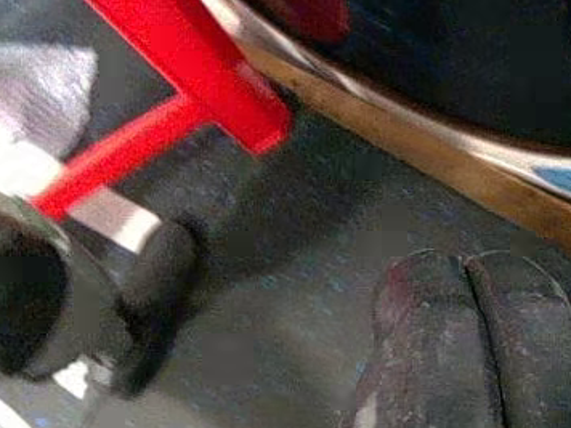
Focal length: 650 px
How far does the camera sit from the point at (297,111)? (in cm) 71.7 centimeters.
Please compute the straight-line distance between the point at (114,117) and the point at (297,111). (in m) 0.210 meters.
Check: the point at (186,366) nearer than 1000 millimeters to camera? Yep.
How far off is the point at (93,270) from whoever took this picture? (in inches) 17.6 inches.
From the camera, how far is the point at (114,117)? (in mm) 761 millimeters.
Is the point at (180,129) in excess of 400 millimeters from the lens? Yep.
